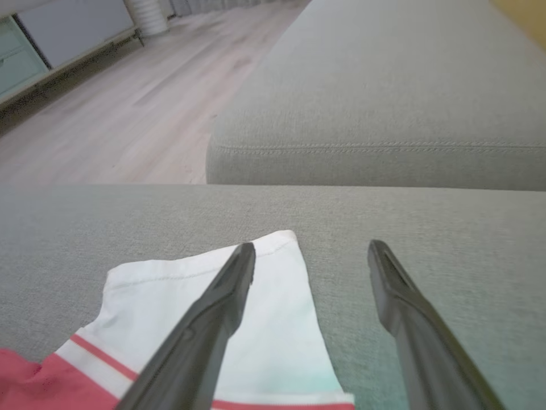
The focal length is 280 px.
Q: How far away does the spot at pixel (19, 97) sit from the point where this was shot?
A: 184.2 centimetres
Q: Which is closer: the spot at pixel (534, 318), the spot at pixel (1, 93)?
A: the spot at pixel (534, 318)
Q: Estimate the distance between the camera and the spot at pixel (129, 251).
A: 22.5 centimetres
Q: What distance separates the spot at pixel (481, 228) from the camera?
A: 17.6 centimetres
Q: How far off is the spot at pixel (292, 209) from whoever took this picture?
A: 22.8 centimetres
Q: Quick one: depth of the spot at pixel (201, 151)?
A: 110.7 centimetres
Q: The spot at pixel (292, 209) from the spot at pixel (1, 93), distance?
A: 220.5 centimetres
